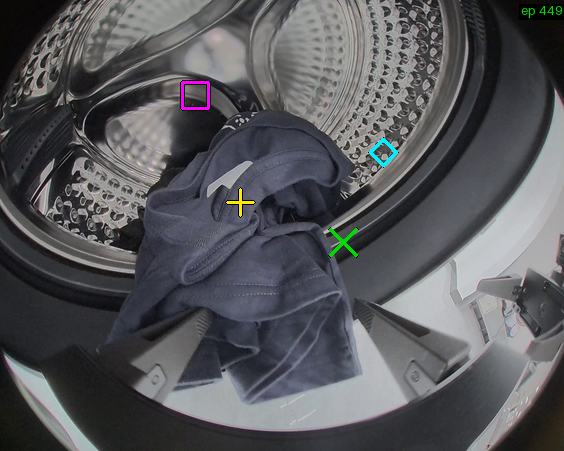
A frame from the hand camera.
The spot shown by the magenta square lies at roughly 5.9 inches from the camera.
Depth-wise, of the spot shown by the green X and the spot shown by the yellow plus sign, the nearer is the spot shown by the yellow plus sign.
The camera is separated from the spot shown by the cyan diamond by 8.0 inches.
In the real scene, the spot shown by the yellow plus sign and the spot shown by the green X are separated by 3.6 inches, point to point.
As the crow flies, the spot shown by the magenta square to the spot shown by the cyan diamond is 11.5 inches.
